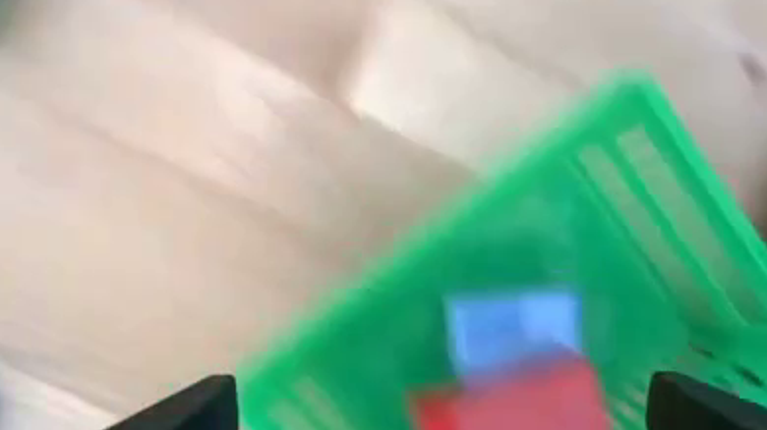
From the wrist camera view, how far is the green basket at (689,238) from the fingertips (centimeters)? A rough figure will do. Answer in JSON.
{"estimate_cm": 14}
